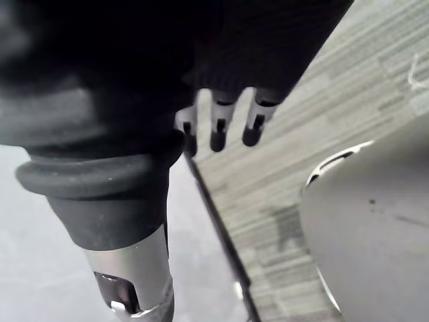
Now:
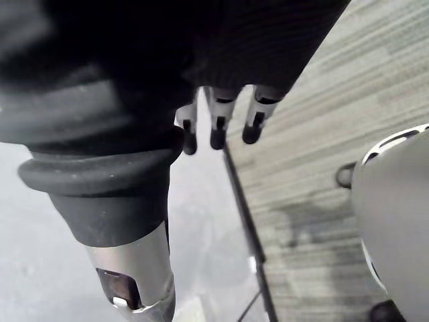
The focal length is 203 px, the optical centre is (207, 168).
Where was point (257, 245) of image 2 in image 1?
[240, 269]
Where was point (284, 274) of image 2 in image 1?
[270, 295]
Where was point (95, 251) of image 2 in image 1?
on the gripper
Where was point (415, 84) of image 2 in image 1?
[357, 103]
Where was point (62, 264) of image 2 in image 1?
out of view
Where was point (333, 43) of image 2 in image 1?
hidden
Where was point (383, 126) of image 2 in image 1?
[335, 142]
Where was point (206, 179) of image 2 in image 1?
[180, 210]
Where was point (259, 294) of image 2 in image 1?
[249, 320]
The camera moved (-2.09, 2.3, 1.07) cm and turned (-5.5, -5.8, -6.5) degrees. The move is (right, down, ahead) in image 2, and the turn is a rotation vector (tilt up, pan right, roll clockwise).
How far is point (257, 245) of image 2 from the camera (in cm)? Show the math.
Match in image 1: (240, 269)
Lens distortion: small
Without the rotation = (240, 269) rotated by (5.5, 5.8, 6.5) degrees = (249, 251)
Disparity in x = 249 - 257 = -8 px, too small to triangulate
Estimated depth ≈ 62.6 cm
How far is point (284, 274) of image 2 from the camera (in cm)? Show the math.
Match in image 1: (270, 295)
Lens distortion: small
Without the rotation = (270, 295) rotated by (5.5, 5.8, 6.5) degrees = (275, 280)
Disparity in x = 275 - 284 = -9 px, too small to triangulate
Estimated depth ≈ 58.8 cm
